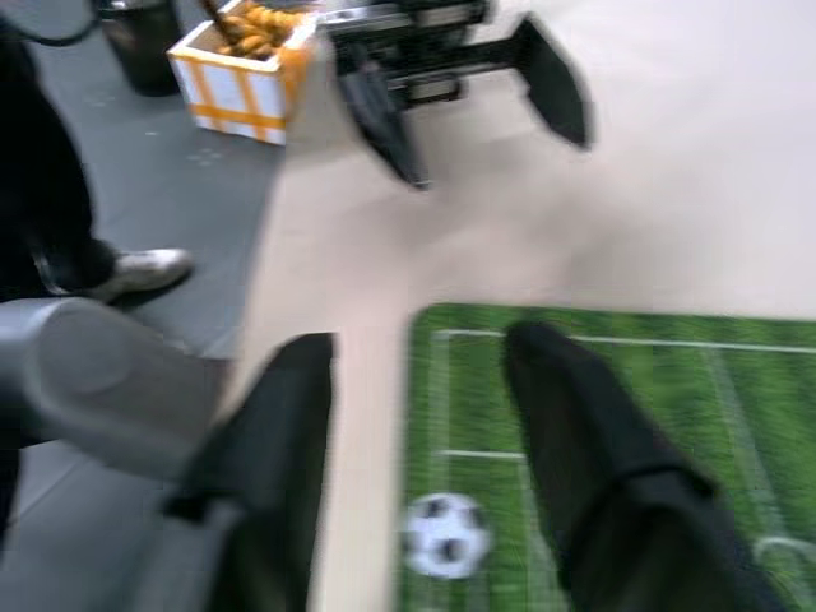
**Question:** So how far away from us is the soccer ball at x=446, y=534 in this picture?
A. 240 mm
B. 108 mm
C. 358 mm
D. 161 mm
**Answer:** D.

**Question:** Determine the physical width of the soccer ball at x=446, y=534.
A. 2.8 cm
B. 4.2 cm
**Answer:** A.

